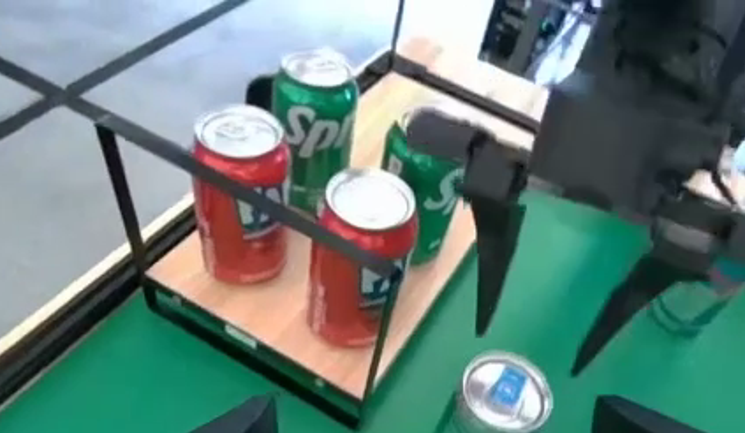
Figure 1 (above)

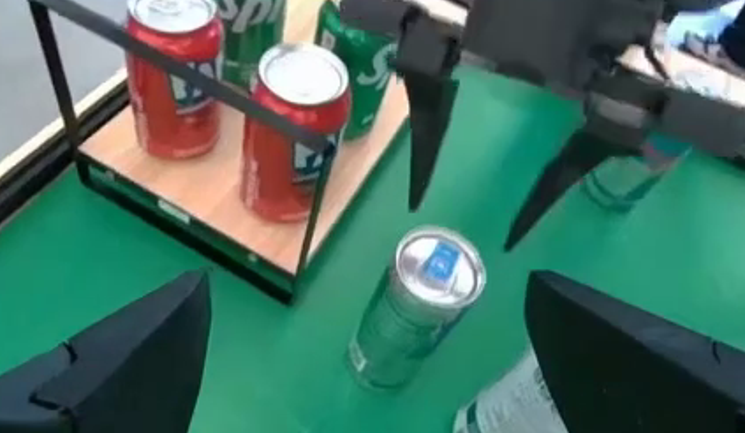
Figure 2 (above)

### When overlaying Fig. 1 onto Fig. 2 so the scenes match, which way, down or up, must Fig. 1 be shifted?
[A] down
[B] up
B

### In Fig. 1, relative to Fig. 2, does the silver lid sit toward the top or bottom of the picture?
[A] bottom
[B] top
A

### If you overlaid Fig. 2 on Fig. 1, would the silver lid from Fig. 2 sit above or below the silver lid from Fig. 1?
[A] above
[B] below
A

